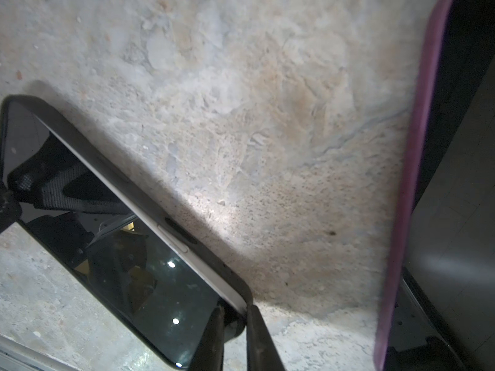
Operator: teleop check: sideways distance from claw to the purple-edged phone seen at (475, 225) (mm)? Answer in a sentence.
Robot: The side-to-side move that centers the gripper on the purple-edged phone seen at (475, 225) is 78 millimeters to the right.
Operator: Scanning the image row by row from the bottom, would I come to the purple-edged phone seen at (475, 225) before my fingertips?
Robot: No.
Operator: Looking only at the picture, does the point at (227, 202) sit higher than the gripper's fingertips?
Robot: Yes.
